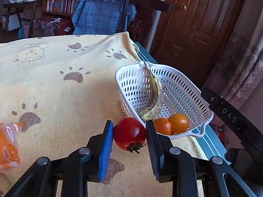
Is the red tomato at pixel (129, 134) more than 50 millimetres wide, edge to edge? Nope
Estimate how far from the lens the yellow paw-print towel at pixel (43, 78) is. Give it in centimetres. Roughly 28 centimetres
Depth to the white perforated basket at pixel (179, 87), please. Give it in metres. Roughly 0.31 metres
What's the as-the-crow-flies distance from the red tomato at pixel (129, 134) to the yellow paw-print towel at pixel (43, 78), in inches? Roughly 10 inches
